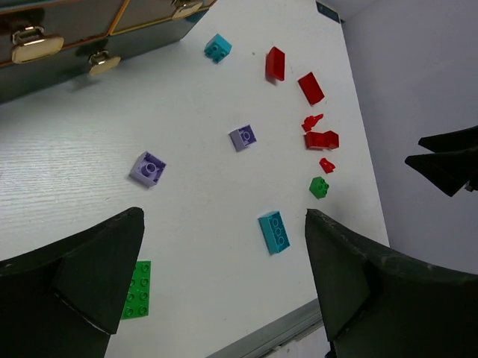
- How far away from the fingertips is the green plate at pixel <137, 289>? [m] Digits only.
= 0.249
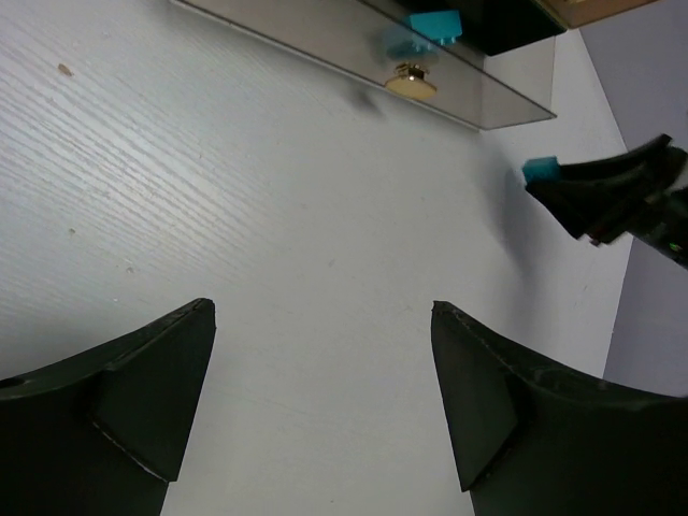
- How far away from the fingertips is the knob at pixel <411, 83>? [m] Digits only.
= 0.214
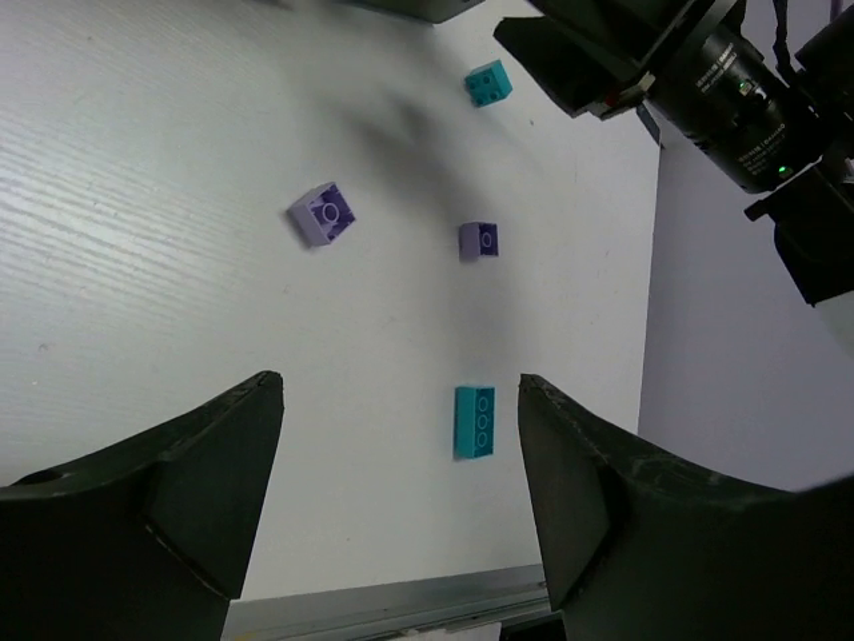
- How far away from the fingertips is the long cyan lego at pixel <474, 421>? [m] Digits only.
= 0.335
